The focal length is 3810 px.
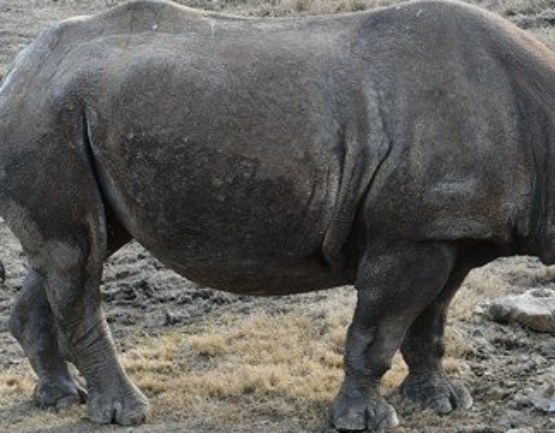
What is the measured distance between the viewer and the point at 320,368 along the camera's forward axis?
57.3 feet

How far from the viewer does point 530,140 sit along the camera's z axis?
15614 mm

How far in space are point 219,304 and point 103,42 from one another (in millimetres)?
4496

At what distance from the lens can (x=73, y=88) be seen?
15.7m

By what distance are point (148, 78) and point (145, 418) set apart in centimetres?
153

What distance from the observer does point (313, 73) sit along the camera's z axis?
15706 mm

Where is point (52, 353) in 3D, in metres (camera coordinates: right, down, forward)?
(-1.00, 0.60, 16.93)

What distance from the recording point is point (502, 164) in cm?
1540

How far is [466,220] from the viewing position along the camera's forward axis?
15322mm

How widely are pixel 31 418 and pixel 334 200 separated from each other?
1899 mm

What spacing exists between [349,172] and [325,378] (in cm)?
186

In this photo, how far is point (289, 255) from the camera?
52.0 feet

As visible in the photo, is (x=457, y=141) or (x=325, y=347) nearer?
(x=457, y=141)

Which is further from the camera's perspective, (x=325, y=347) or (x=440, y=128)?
(x=325, y=347)

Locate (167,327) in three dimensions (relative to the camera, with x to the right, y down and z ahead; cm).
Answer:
(-57, 58, 1989)

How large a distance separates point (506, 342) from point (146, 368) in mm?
1731

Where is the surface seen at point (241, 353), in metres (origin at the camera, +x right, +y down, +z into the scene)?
(-0.17, 0.65, 18.14)

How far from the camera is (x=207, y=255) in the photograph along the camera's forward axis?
1589 centimetres

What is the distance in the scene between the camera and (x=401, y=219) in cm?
1534

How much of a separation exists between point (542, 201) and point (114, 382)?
205cm
